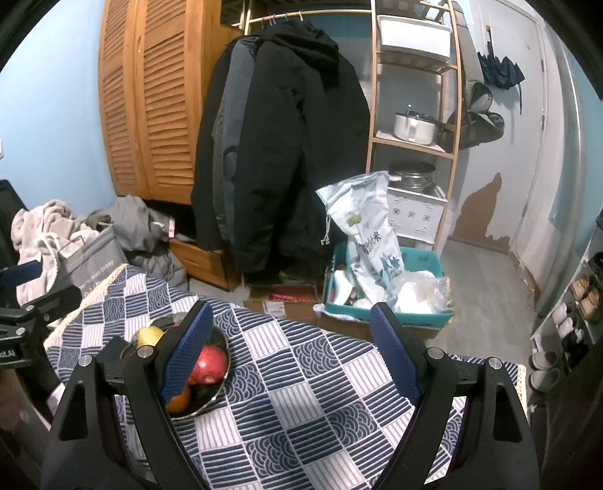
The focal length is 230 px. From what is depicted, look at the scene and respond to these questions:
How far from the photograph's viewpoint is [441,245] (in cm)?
102.2

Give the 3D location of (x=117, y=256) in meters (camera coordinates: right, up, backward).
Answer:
(-0.574, -0.041, -0.611)

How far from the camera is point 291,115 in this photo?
0.53 meters

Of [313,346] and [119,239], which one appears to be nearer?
[313,346]

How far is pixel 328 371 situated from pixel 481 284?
4.168ft

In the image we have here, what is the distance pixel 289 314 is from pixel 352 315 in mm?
297

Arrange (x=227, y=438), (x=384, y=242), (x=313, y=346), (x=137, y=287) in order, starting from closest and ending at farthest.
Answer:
1. (x=227, y=438)
2. (x=313, y=346)
3. (x=137, y=287)
4. (x=384, y=242)

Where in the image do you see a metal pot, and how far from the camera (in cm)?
(412,128), 60.6 cm

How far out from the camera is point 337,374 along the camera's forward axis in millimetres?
380

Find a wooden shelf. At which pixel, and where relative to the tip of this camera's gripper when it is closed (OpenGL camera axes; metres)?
(415,146), offset (0.388, 0.343, -0.484)

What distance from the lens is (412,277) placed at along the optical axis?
0.54 m

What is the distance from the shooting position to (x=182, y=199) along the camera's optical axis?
0.84 meters

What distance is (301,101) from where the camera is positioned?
53.2 centimetres

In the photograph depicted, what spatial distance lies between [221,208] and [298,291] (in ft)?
1.43

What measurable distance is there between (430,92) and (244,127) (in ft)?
2.60

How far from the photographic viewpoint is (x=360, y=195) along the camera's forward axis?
0.57 m

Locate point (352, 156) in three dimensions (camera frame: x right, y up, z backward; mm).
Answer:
(190, 270, -670)

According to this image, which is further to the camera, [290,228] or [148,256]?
[148,256]

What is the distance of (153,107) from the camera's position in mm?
659
